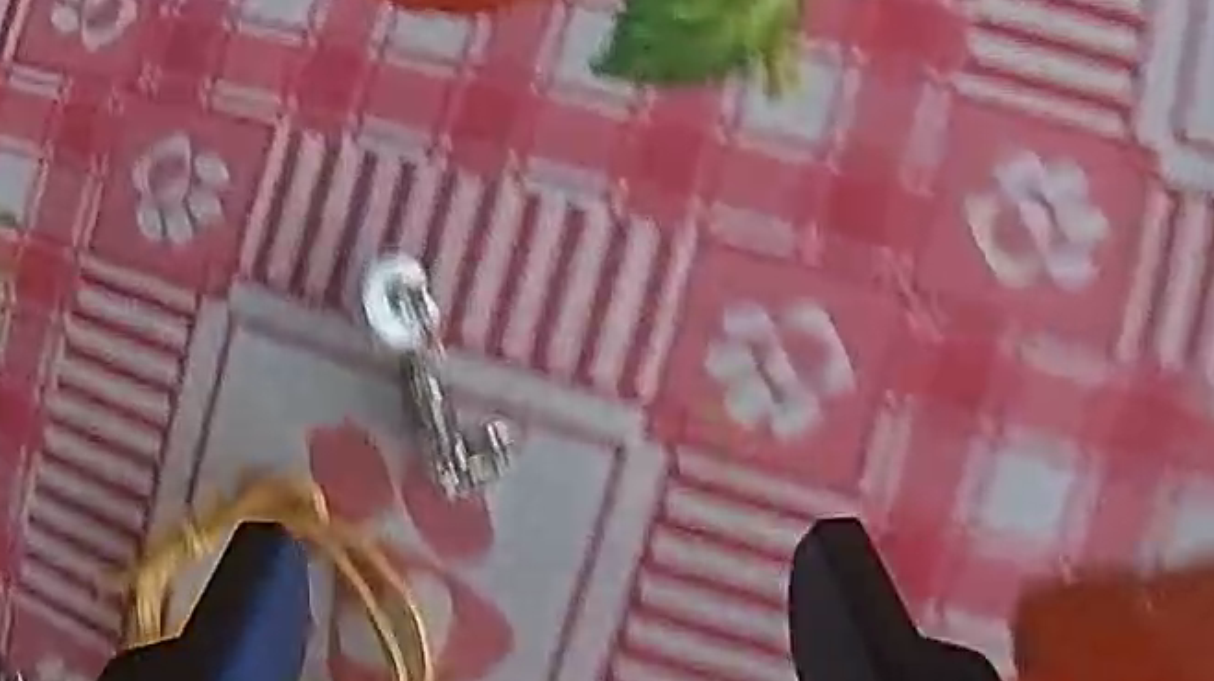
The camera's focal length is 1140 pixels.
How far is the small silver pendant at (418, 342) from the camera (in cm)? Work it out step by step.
Actual size ≈ 3.7 cm
Edges: (376, 258), (489, 484)
Size in pixels = √((489 − 376)² + (484 − 258)²) = 253 px
Distance = focal length × actual size ÷ size in pixels = 1140 × 3.7 ÷ 253 = 16.7 cm
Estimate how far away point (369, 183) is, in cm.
17.0
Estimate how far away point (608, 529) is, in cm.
15.6
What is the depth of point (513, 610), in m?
0.158
